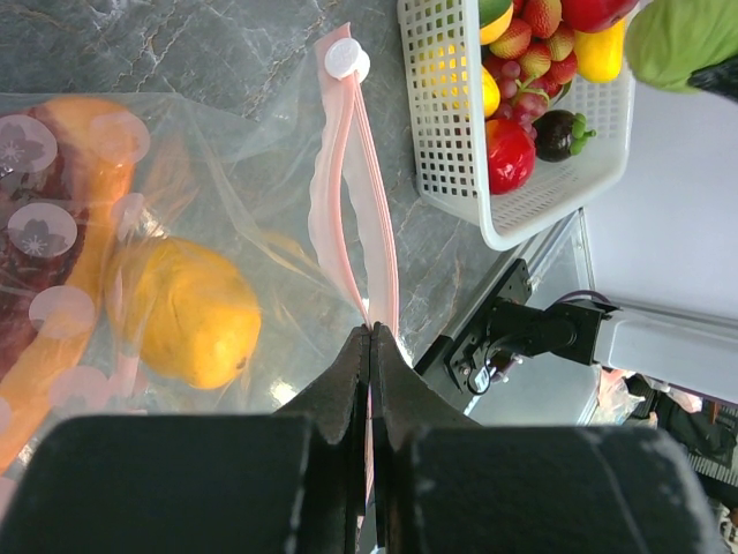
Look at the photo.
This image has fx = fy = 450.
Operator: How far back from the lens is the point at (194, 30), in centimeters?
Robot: ~28.7 cm
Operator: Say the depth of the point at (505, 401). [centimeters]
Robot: ~69.5 cm
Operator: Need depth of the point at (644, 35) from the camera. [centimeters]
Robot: ~38.6 cm
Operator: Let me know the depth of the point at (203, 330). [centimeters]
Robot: ~24.0 cm
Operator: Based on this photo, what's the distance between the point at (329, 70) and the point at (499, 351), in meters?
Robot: ~0.559 m
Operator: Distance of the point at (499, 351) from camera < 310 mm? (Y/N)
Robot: N
